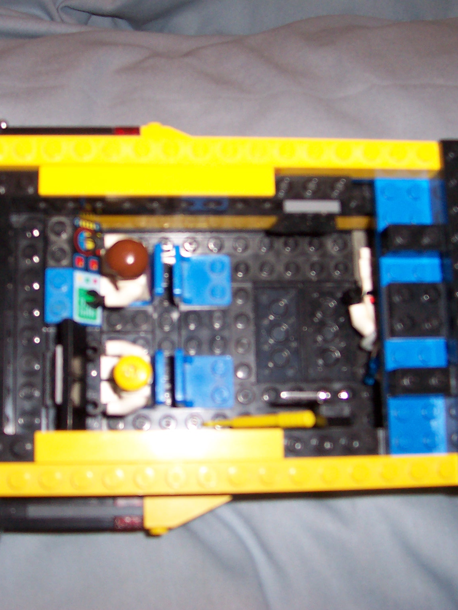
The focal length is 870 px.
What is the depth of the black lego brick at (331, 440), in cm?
23.9
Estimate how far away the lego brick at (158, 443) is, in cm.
22.8
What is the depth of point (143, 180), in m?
0.239
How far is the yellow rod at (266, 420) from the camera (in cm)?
26.2
